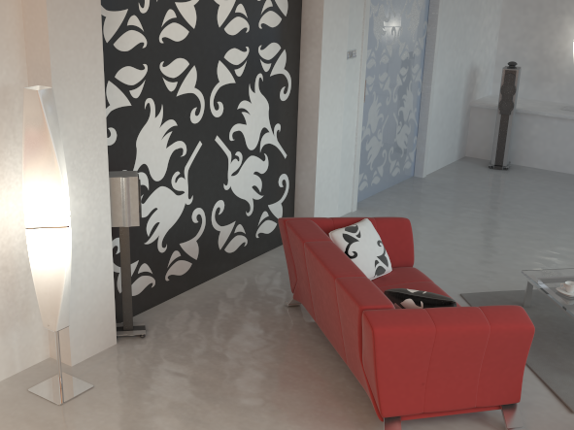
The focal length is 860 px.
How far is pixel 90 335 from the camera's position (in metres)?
5.33

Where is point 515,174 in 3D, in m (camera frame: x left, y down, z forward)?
(-2.51, -0.44, 9.79)

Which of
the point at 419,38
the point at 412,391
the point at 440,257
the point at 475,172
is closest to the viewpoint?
the point at 412,391

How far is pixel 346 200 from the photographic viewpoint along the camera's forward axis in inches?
324

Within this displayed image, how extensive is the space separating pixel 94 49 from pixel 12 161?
2.59 ft

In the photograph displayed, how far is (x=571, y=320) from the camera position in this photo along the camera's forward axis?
20.1 feet

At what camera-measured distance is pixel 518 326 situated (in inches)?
179

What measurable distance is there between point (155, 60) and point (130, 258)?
4.36 ft

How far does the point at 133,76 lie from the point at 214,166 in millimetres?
1131

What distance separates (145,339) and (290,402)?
1216 millimetres

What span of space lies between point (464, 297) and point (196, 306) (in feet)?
6.51

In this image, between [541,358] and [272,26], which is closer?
[541,358]

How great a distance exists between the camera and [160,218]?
6.00 metres

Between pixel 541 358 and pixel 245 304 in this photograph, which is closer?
pixel 541 358

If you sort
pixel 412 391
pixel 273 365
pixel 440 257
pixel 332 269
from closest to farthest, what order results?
pixel 412 391
pixel 332 269
pixel 273 365
pixel 440 257

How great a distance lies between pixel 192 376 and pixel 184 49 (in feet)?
7.25

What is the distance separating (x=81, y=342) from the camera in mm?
5268

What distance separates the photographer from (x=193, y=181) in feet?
20.4

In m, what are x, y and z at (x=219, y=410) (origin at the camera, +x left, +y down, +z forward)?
(0.38, 1.11, 4.83)

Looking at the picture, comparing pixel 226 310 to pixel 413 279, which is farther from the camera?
pixel 226 310

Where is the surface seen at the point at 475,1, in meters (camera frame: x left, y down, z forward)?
(-2.04, -2.32, 9.77)

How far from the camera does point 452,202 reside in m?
8.73

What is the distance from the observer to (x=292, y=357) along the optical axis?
17.9ft
